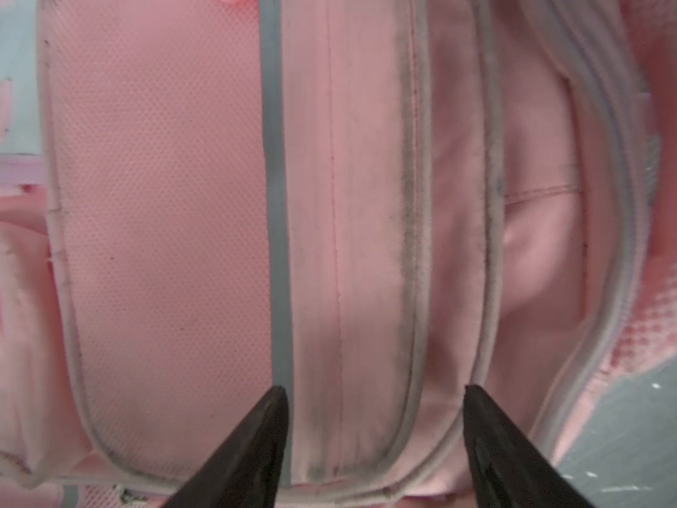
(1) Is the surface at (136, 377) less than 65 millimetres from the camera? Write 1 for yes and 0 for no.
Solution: 0
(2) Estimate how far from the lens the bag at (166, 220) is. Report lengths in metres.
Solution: Roughly 0.12 metres.
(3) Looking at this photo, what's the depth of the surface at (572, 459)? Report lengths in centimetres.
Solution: It's about 13 centimetres away.
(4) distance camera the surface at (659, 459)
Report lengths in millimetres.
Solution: It's 122 millimetres away.
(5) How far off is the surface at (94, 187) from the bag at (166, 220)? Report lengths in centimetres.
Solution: It's about 3 centimetres.
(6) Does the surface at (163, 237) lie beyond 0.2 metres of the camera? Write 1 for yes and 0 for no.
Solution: 0
